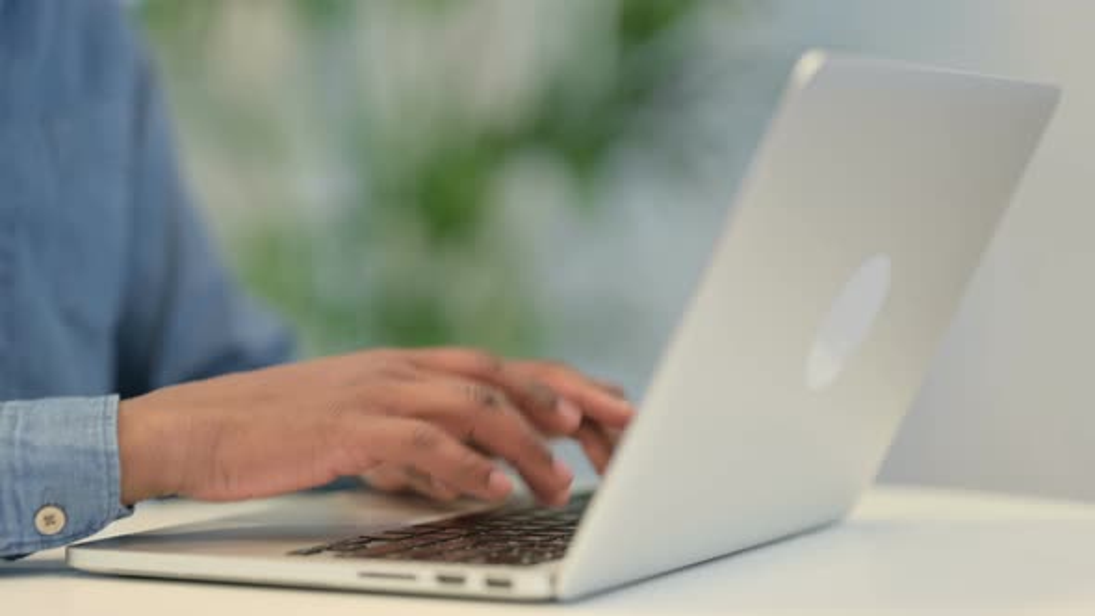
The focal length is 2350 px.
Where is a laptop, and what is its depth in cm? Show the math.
Position in the image: (722, 379)
Endpoints: (106, 572), (1056, 97)
Size in the image = √((1056 − 106)² + (572 − 97)²) = 1062 px
True size ≈ 38.0 cm
Depth = focal length × true size / size in the image = 2350 × 38.0 / 1062 = 84.1 cm
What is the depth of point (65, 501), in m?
0.890
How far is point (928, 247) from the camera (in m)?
0.922
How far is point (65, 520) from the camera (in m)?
0.892
